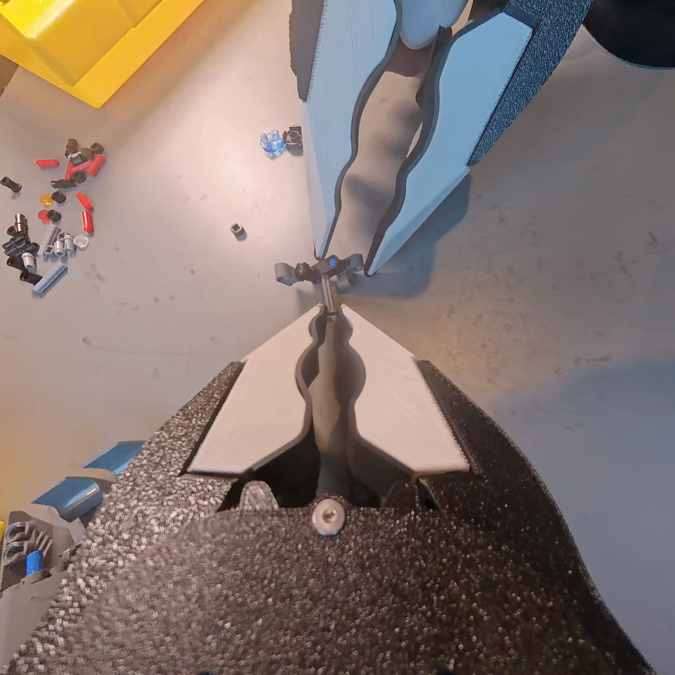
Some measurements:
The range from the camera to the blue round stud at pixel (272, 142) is 18.5 cm.
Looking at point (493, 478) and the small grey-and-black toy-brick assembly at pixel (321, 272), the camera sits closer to point (493, 478).
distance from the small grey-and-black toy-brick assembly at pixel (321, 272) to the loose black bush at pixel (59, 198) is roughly 20.5 cm
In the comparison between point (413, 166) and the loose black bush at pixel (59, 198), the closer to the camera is point (413, 166).
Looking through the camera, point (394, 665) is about 3.7 cm away.
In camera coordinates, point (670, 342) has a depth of 13.0 cm.
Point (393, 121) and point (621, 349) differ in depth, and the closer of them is point (621, 349).
